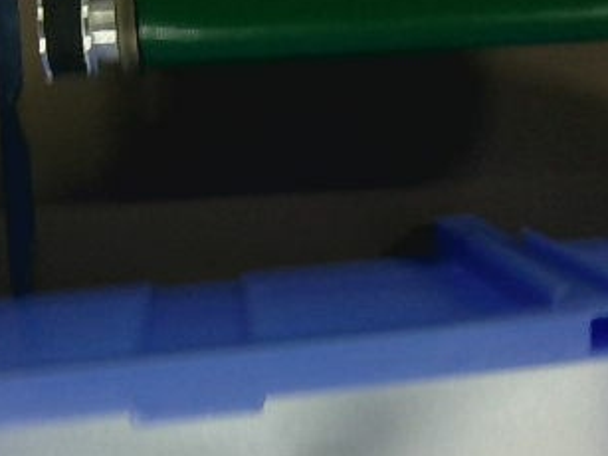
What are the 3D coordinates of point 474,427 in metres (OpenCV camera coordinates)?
(0.059, 0.069, 0.325)

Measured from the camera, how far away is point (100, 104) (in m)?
0.32

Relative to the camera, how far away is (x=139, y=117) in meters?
0.33

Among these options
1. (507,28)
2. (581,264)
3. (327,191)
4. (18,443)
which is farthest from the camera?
(327,191)

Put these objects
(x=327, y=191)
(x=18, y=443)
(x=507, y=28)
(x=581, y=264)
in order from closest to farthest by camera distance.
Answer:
(x=581, y=264), (x=507, y=28), (x=18, y=443), (x=327, y=191)

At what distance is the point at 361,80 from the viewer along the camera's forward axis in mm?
331

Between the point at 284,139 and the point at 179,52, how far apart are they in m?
0.08

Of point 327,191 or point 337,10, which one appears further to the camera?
point 327,191

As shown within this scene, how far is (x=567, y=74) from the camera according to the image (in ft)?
1.11

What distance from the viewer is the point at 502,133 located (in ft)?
1.12

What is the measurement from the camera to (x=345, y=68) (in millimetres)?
330

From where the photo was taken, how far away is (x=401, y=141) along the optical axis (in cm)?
33.7

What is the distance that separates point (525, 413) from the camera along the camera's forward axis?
326 millimetres

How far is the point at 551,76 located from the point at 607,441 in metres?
0.13

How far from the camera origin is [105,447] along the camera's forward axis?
1.025 feet

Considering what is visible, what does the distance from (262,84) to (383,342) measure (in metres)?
0.15

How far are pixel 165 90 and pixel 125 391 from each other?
0.496 ft

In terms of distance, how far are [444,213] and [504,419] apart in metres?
0.08

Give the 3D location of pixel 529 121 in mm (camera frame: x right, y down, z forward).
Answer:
(82, -38, 341)

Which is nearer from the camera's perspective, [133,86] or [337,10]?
[337,10]

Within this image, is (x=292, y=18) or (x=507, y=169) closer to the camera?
(x=292, y=18)

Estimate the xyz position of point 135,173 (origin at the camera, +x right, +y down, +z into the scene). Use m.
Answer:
(-0.061, -0.020, 0.328)

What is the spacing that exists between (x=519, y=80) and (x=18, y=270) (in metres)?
0.19
